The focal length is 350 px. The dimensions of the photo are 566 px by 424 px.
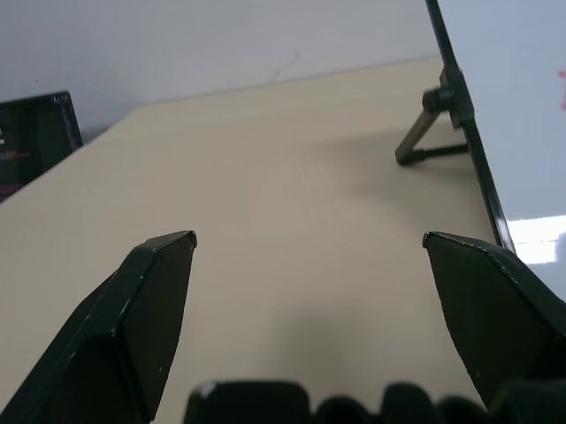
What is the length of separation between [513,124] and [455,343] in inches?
6.40

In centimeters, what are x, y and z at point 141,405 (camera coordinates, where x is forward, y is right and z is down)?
(6.6, -2.7, 3.7)

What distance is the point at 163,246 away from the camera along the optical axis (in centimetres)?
8.0

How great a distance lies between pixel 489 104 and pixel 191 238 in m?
0.191

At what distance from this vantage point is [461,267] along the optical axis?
0.276 ft

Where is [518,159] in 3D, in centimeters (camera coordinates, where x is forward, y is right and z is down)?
(18.8, 12.9, -3.0)

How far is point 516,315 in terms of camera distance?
6.6 cm

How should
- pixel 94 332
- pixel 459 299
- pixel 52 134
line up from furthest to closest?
pixel 52 134, pixel 459 299, pixel 94 332

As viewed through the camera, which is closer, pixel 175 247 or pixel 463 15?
pixel 175 247

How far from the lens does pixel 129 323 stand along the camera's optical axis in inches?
2.42

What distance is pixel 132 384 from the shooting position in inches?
2.49

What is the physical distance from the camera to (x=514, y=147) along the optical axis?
190 millimetres

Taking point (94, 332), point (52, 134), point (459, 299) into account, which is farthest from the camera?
point (52, 134)

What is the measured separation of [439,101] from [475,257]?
17.1 cm

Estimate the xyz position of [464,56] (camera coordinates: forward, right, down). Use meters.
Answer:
(0.211, 0.112, -0.097)

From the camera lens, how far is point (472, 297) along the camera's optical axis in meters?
0.079

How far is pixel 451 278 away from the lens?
0.088 m

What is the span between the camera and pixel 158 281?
7.3 cm

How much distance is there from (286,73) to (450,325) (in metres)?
0.681

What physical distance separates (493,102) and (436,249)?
151mm

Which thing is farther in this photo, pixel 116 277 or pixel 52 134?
pixel 52 134

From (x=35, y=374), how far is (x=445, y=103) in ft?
0.769
